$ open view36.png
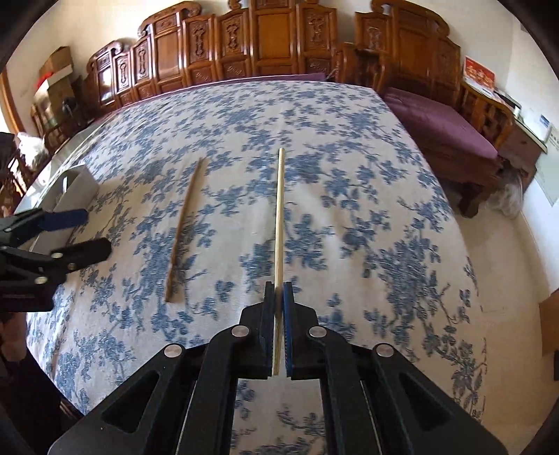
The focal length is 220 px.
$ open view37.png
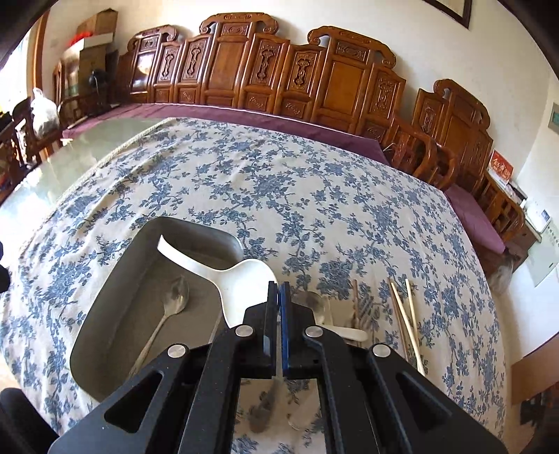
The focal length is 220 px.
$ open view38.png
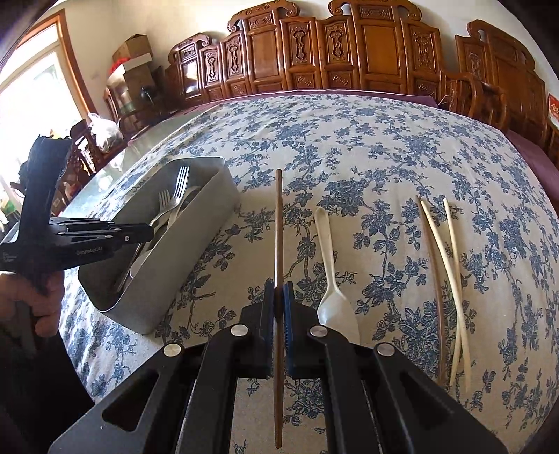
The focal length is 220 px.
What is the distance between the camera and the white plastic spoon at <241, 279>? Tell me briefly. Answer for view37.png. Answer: Estimated at 160 millimetres.
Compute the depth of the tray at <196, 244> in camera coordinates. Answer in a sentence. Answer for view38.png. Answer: It's roughly 202 millimetres from the lens.
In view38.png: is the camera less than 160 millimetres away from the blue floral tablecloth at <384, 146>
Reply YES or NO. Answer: NO.
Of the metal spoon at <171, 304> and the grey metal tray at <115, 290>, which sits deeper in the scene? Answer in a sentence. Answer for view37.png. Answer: My answer is the metal spoon.
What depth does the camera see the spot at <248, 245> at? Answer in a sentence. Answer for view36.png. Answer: I'd estimate 196 millimetres.
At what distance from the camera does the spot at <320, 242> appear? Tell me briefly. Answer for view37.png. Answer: About 315 millimetres from the camera.
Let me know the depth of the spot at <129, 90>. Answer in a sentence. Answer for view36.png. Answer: I'd say 1055 millimetres.
